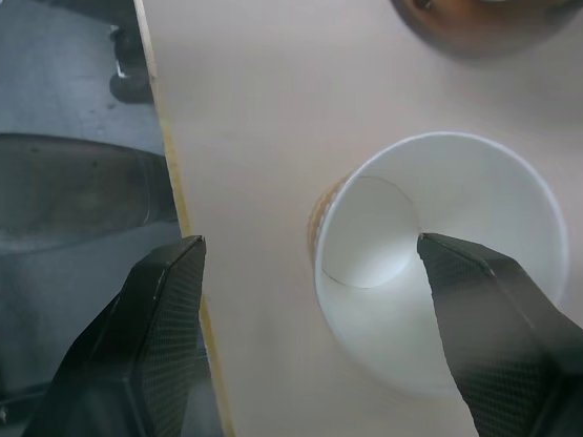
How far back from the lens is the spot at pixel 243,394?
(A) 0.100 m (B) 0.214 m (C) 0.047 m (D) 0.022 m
(B)

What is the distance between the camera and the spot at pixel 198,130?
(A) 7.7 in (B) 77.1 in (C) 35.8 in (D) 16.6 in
(A)

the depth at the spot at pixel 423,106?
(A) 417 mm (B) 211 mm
(B)

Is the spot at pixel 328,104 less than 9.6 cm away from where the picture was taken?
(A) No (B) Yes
(A)

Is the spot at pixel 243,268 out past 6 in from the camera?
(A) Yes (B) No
(A)

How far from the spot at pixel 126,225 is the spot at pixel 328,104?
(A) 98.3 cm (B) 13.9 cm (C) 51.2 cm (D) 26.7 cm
(D)

